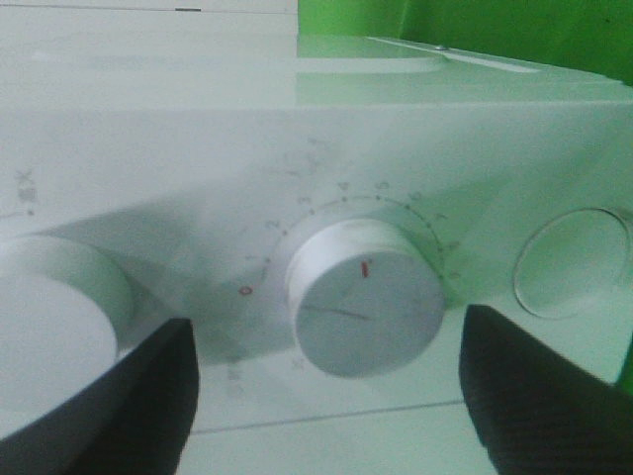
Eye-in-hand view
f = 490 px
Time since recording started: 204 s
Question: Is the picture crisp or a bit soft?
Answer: A bit soft and blurry

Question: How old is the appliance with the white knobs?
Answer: The photo doesn't show how old the appliance is, so I can't tell.

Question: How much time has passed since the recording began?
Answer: 204 s have passed since the recording began.

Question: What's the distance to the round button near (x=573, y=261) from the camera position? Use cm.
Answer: 13.0

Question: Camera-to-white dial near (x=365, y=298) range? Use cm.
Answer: 11.0

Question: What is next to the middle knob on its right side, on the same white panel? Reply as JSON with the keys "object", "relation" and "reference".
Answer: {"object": "round button-like circle", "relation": "next to", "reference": "middle knob"}

